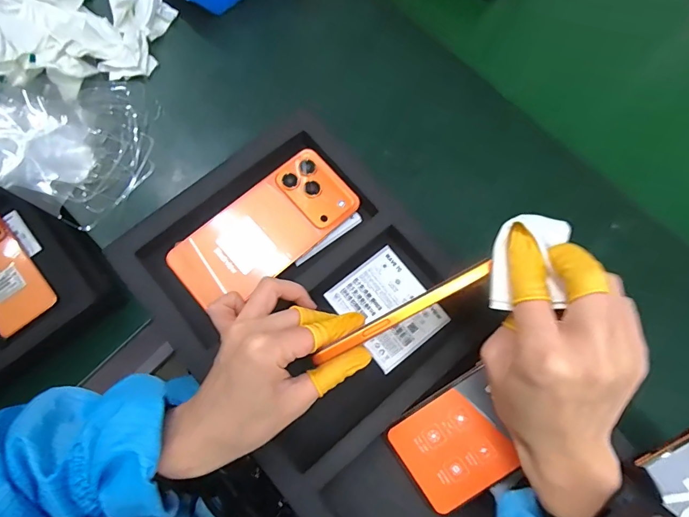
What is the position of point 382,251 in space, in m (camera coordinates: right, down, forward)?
(0.032, -0.006, 0.356)

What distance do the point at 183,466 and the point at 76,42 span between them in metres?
0.403

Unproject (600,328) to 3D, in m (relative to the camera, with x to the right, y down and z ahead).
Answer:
(0.131, 0.037, 0.216)

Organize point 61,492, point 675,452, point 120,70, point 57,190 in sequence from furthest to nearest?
point 120,70 → point 57,190 → point 675,452 → point 61,492

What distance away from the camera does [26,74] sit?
368mm

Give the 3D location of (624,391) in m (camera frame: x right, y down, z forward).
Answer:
(0.151, 0.073, 0.226)

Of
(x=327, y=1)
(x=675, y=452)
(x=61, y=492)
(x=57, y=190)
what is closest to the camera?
(x=61, y=492)

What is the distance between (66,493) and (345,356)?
0.204 meters

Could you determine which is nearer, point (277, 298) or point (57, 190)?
point (277, 298)

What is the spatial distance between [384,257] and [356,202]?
0.054 m

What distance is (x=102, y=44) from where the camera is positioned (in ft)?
1.205

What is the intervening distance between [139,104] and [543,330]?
39.0 centimetres

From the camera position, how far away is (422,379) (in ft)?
1.018

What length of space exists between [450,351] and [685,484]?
0.177 m

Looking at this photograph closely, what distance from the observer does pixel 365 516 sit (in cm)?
29.5

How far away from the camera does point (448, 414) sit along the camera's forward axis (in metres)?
0.307

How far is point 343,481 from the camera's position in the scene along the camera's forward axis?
30.2 centimetres

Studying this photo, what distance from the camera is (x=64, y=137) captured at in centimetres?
35.9

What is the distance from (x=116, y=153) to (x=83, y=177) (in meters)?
0.037

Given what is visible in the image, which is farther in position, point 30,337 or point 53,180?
point 30,337

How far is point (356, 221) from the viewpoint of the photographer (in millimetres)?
361

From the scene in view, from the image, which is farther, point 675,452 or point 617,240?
point 617,240

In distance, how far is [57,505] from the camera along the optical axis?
0.240m
